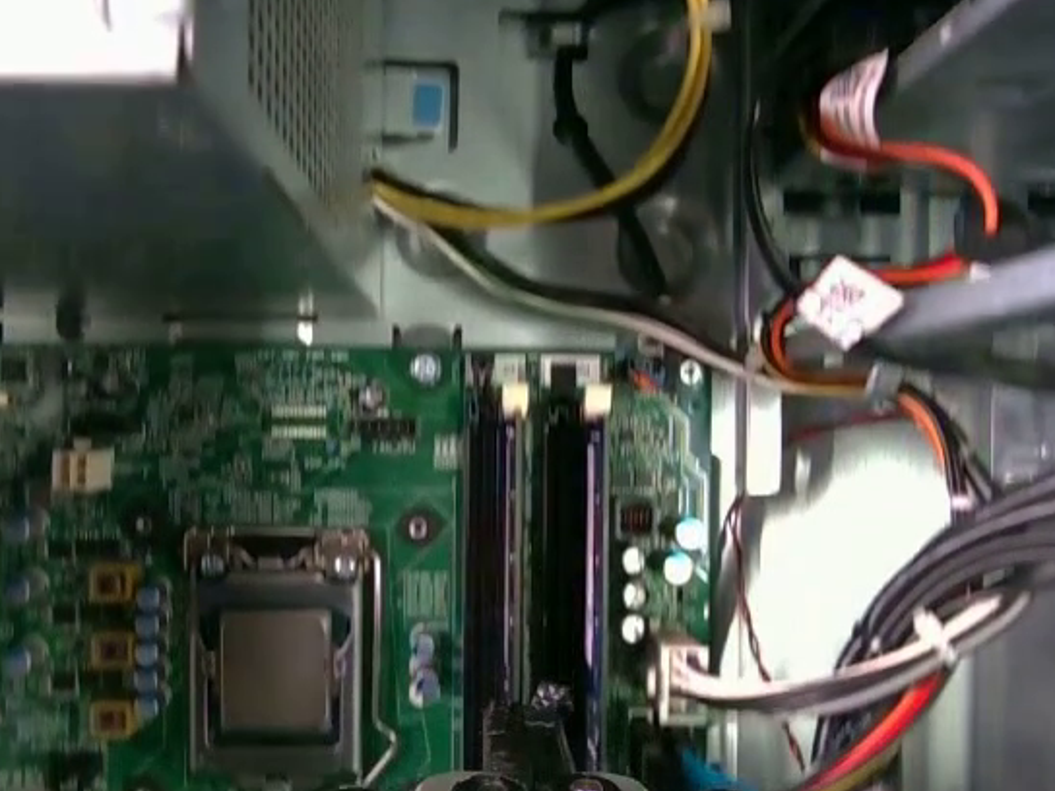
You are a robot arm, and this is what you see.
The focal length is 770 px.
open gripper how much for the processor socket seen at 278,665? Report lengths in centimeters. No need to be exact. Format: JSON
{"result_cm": 5}
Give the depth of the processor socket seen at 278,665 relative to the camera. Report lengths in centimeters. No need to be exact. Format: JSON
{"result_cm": 20}
